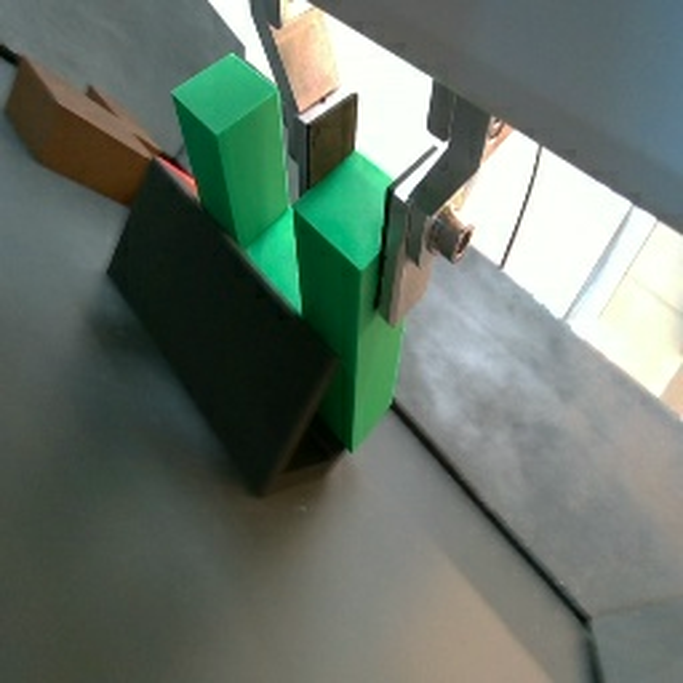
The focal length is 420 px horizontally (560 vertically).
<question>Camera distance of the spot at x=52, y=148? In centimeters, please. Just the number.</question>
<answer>24.1</answer>
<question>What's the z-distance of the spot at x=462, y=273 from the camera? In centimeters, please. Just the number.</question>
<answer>45.7</answer>
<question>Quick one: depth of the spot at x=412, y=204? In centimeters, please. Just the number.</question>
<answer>10.7</answer>
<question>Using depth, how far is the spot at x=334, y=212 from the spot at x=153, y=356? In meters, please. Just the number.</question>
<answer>0.094</answer>
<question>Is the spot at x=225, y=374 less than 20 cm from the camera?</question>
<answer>yes</answer>
